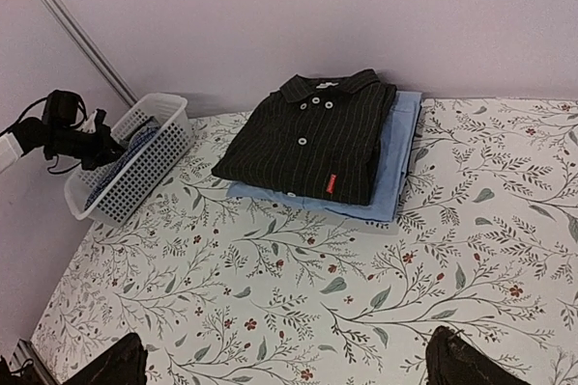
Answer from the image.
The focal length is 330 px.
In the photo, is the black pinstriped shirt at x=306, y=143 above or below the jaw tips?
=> above
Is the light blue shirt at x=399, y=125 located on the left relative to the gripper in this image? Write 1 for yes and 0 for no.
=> 0
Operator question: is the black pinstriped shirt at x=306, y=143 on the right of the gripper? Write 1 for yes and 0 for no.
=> 1
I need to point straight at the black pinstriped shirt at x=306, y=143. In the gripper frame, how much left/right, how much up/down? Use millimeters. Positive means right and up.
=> (34, -51)
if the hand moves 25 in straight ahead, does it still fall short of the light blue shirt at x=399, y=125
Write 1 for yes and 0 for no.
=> 0
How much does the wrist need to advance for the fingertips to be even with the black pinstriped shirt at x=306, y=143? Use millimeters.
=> 363
